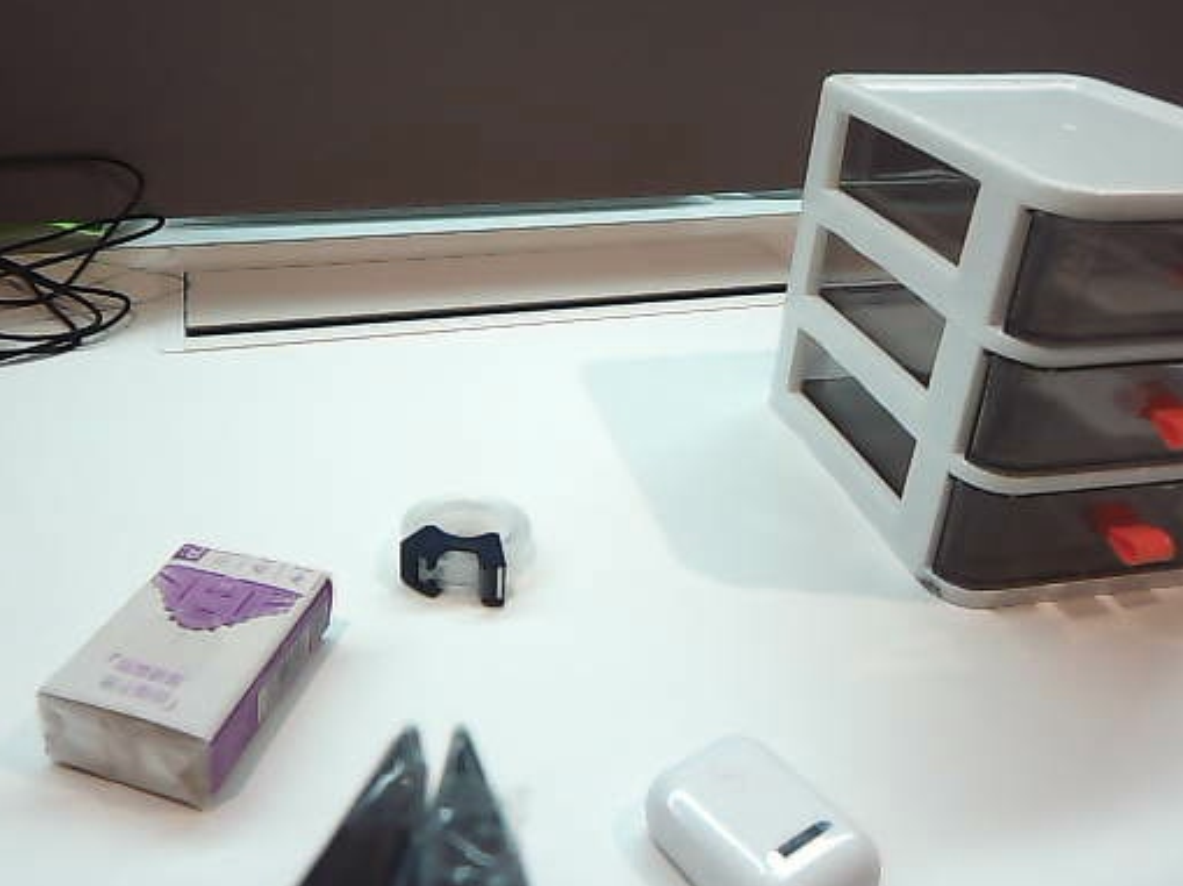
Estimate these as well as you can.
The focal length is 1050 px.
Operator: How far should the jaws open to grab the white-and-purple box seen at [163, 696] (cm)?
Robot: 7.5 cm.
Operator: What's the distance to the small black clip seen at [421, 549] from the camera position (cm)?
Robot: 37.0 cm.
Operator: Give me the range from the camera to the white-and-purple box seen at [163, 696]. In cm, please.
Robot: 28.8 cm.
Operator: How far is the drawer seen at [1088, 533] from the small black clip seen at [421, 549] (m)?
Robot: 0.238 m.
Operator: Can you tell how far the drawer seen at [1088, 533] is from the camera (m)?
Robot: 0.379 m.
